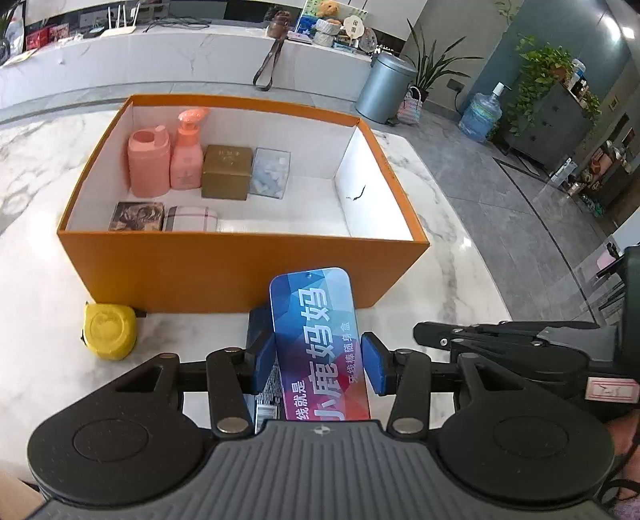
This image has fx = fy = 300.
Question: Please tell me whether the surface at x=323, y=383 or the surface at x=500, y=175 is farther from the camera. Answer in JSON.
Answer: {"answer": "surface at x=500, y=175"}

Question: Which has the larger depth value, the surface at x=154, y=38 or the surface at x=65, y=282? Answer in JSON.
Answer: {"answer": "surface at x=154, y=38"}

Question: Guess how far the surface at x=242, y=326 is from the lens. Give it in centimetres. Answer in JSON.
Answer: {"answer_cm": 27.0}

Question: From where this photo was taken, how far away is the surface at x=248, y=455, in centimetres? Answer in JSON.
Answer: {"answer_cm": 5.0}

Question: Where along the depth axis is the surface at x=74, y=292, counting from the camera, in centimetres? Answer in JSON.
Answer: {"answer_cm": 22.4}

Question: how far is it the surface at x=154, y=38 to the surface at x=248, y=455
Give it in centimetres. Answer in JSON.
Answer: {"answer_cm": 173.0}

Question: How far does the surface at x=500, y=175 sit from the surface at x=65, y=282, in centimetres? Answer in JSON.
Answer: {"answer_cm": 241.5}

